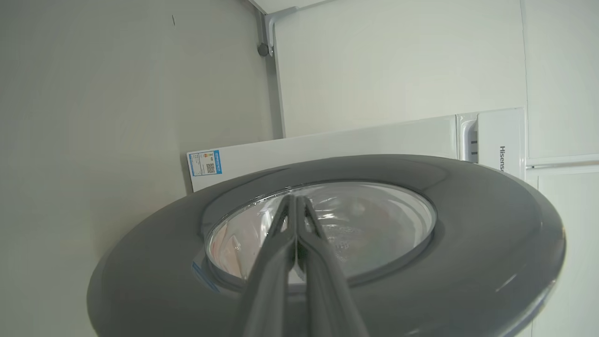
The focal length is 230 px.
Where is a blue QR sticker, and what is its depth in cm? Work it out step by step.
Location: (204, 163)
Edge pixels: (203, 152), (206, 175)
Apparent size = sqrt((206 - 203)**2 + (175 - 152)**2) = 23 px
Physical size ~ 6.4 cm
Distance = focal length * physical size / apparent size = 230 * 6.4 / 23 = 64.0 cm
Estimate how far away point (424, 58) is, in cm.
89.0
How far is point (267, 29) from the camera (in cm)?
107.6
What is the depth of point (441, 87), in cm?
89.4
